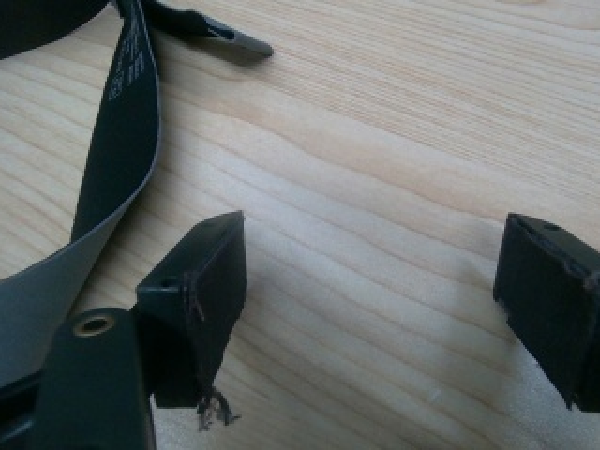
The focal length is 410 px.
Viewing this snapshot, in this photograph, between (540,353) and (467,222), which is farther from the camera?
(467,222)

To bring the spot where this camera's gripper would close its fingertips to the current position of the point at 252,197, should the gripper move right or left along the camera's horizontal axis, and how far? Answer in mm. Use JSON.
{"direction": "left", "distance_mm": 32}

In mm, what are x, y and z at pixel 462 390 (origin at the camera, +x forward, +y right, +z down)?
(95, 39, 40)

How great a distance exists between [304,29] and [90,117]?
0.282ft

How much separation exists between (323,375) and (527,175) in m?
0.087

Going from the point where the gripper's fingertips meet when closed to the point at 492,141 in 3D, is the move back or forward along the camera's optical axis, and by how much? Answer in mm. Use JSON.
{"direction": "forward", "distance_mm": 19}

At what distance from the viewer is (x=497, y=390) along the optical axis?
0.311 feet

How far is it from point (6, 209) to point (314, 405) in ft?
0.357

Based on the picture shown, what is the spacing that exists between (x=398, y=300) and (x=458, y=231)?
2.8cm

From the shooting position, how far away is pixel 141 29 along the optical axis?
0.456ft

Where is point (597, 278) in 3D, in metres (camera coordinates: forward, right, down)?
(0.061, 0.048, 0.009)

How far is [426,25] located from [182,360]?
0.505ft

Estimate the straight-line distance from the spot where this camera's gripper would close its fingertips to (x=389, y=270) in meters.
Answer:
0.010

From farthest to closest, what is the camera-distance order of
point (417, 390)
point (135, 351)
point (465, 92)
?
point (465, 92), point (417, 390), point (135, 351)

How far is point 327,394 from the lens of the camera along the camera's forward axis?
98 millimetres

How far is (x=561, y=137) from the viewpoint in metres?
0.129

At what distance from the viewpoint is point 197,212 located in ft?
0.410

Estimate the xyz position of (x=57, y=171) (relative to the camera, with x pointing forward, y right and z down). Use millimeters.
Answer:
(136, -77, -17)

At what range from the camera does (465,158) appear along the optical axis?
0.418 ft

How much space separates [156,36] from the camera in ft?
0.542

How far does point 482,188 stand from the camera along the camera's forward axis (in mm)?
122

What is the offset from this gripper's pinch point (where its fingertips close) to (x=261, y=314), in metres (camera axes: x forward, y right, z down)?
(-0.003, -0.027, 0.017)

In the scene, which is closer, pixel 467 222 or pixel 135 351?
pixel 135 351

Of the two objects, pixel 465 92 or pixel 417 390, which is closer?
pixel 417 390

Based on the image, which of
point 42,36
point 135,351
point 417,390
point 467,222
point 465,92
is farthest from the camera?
point 42,36

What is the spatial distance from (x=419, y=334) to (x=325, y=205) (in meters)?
0.046

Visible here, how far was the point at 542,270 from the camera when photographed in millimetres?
74
